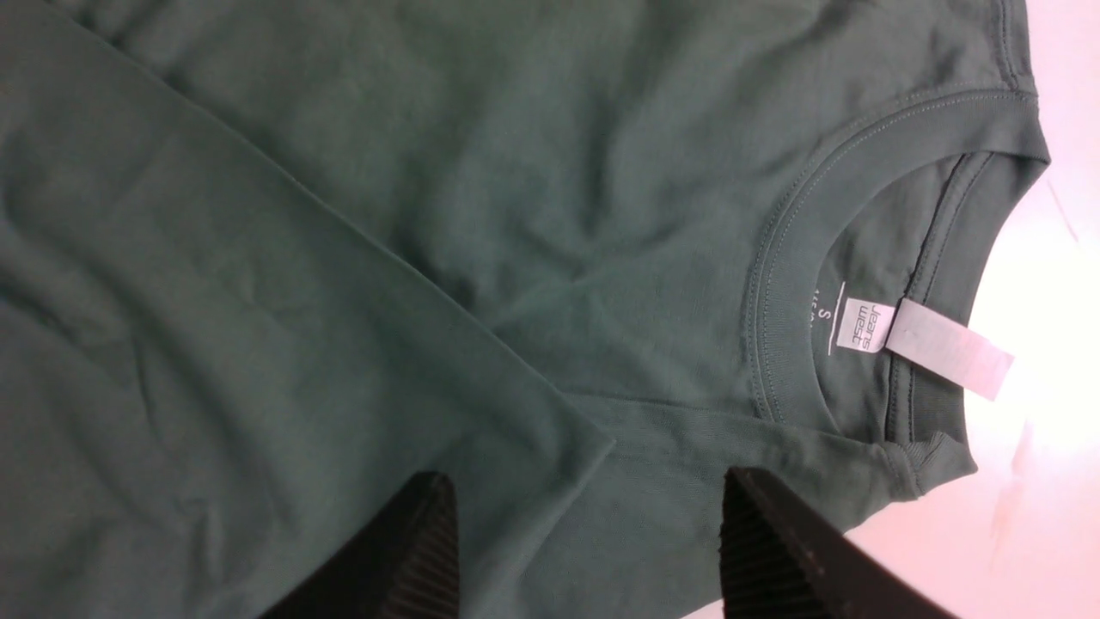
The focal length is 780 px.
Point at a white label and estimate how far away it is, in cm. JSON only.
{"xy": [869, 316], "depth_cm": 31.6}
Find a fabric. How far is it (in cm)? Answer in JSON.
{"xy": [655, 173], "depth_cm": 30.0}
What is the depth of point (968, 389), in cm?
32.7
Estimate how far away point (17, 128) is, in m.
0.26
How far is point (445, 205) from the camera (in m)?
0.29
